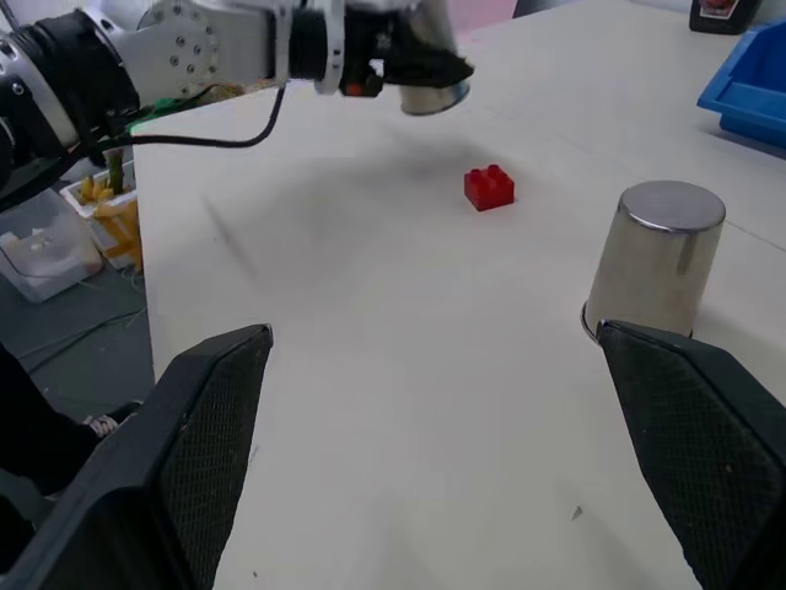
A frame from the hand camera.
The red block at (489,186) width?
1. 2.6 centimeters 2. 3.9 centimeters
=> 2.
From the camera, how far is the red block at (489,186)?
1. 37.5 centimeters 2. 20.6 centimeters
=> 1.
